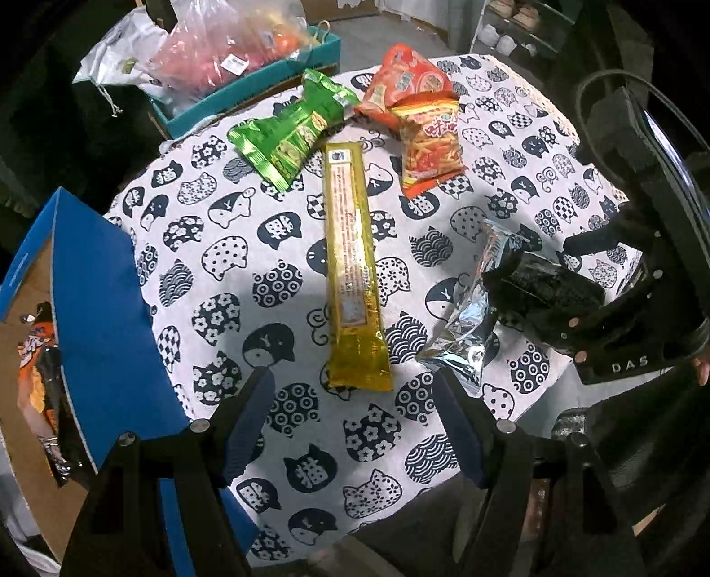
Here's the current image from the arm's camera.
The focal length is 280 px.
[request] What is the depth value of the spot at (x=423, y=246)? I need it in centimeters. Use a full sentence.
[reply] The spot at (x=423, y=246) lies at roughly 23.4 cm from the camera.
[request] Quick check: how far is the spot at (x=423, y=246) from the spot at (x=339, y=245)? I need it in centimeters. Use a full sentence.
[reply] The direct distance between the spot at (x=423, y=246) and the spot at (x=339, y=245) works out to 8.1 cm.
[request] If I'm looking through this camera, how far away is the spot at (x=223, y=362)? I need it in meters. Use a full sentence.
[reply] Seen from the camera, the spot at (x=223, y=362) lies at a depth of 0.181 m.
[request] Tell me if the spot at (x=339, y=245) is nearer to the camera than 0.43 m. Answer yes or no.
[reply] yes
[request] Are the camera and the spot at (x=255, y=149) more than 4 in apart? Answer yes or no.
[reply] yes
